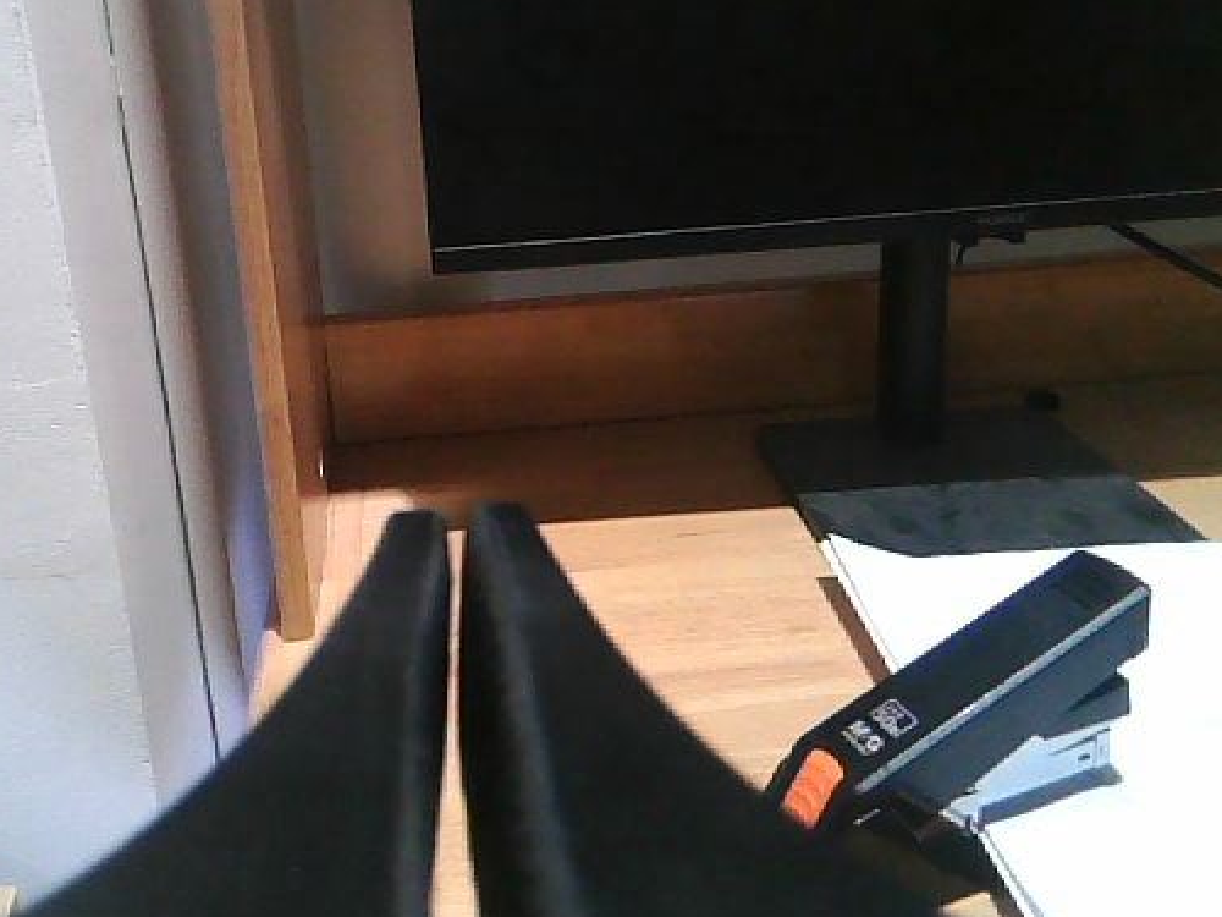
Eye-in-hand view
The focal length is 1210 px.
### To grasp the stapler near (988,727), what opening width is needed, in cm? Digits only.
6.4

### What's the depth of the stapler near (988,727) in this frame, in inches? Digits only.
14.8

